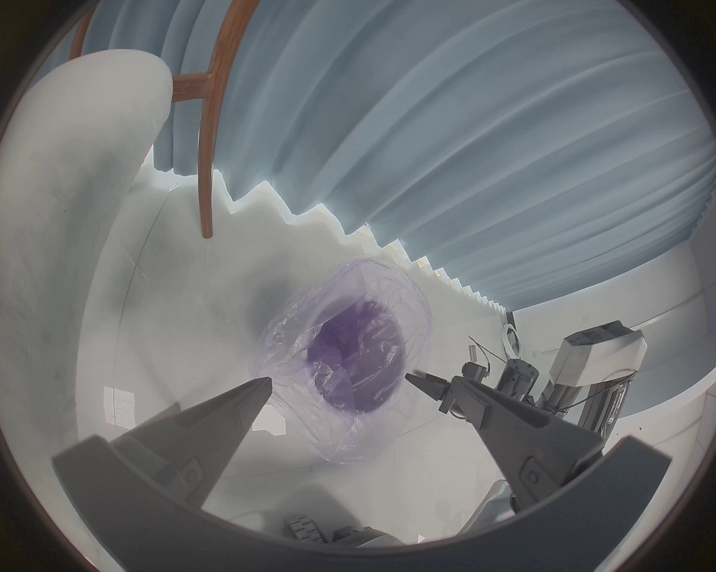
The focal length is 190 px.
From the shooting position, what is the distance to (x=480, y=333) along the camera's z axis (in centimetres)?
134.4

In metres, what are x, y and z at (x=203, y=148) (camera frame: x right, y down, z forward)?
(-0.234, -0.211, 0.204)

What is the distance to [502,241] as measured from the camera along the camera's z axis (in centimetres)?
77.2

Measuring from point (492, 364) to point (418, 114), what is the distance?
177.2 centimetres

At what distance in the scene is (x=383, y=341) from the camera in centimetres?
37.9

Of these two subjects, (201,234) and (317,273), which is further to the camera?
(317,273)

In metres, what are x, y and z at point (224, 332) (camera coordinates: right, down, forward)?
(-0.312, 0.107, 0.394)

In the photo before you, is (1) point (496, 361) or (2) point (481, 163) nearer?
(2) point (481, 163)

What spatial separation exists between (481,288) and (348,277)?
1.426 metres

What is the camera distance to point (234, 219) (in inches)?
18.97

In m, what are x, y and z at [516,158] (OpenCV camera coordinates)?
(0.434, -0.352, 0.373)

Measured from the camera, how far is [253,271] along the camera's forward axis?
1.582 ft

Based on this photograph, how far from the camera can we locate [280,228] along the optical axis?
57.4 centimetres

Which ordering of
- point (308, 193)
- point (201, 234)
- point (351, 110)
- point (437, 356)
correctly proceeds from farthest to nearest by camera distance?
point (437, 356), point (308, 193), point (201, 234), point (351, 110)

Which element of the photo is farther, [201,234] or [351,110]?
[201,234]

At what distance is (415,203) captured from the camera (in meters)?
0.623

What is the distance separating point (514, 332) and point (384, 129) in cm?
248.3

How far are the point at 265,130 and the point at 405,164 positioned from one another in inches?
14.10

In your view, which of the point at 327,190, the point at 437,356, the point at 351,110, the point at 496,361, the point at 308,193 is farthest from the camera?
the point at 496,361

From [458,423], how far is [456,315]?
643mm

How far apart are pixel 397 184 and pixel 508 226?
23.29 inches

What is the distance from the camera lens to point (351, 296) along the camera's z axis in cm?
33.7

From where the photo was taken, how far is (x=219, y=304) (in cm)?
40.4
